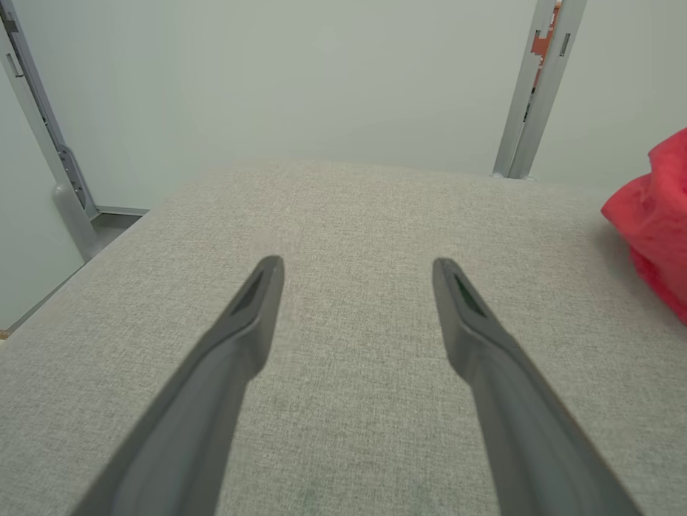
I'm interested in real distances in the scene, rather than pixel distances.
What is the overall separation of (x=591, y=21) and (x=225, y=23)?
62.0cm

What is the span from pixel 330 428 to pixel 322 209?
0.21 m

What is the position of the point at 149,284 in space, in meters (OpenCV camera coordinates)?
(-0.147, 0.020, 0.272)

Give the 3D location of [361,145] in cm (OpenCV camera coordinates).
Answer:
(3.9, -23.1, 73.5)

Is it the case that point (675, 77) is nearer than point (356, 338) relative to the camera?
No

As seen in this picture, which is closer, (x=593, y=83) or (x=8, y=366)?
(x=8, y=366)

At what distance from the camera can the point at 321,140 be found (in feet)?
2.42

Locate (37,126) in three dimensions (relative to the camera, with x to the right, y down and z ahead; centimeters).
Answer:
(-51.4, -22.0, 58.6)

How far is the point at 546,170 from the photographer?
714 mm

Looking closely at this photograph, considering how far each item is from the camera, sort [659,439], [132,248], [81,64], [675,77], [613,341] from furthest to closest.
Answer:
[81,64], [675,77], [132,248], [613,341], [659,439]

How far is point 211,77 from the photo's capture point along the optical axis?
68.9cm

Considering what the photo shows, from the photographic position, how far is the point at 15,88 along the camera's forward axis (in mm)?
534

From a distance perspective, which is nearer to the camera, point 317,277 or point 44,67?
point 317,277

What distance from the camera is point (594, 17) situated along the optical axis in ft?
1.81

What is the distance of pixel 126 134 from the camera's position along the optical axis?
30.74 inches

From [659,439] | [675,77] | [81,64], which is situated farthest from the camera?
[81,64]

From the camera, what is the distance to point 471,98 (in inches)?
25.75

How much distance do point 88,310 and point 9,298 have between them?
1.569 feet

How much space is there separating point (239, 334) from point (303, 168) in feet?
1.26

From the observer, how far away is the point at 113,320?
0.807 ft

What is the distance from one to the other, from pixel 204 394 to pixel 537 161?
79.0 centimetres

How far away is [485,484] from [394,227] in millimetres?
205

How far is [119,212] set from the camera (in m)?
0.91
